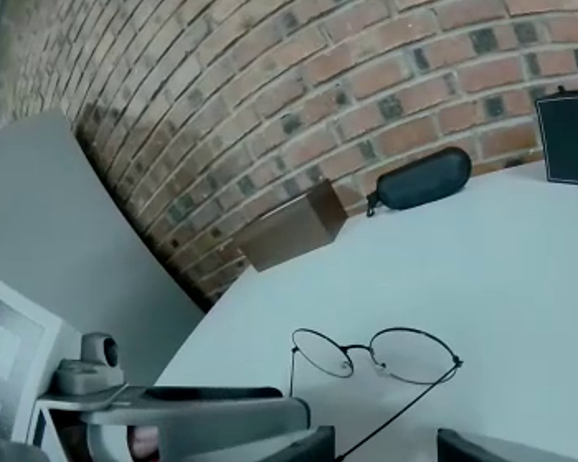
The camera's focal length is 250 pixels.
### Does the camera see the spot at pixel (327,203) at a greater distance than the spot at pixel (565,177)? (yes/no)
Yes

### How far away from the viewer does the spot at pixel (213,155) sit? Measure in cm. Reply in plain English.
The camera sees the spot at pixel (213,155) at a depth of 64.0 cm.

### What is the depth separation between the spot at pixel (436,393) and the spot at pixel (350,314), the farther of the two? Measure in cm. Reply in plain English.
Behind the spot at pixel (436,393), at a greater camera distance, sits the spot at pixel (350,314), by 12.9 cm.

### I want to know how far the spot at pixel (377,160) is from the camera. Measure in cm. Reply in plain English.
The estimated depth of the spot at pixel (377,160) from the camera is 48.3 cm.

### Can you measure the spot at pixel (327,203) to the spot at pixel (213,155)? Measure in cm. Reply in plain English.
Between the spot at pixel (327,203) and the spot at pixel (213,155), the distance is 31.5 cm.

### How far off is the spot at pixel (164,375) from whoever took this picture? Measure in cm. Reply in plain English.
From the lens, the spot at pixel (164,375) is about 41.1 cm away.

